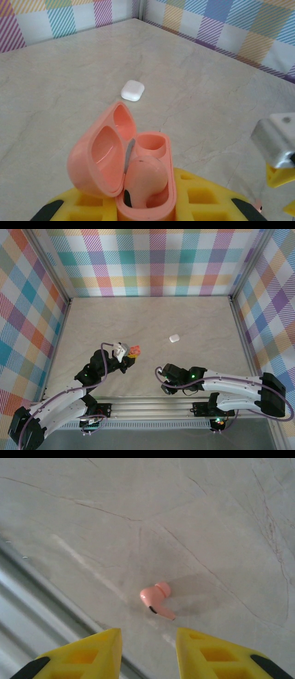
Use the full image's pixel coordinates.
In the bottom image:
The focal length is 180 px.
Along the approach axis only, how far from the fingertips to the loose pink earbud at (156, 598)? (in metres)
~0.042 metres.
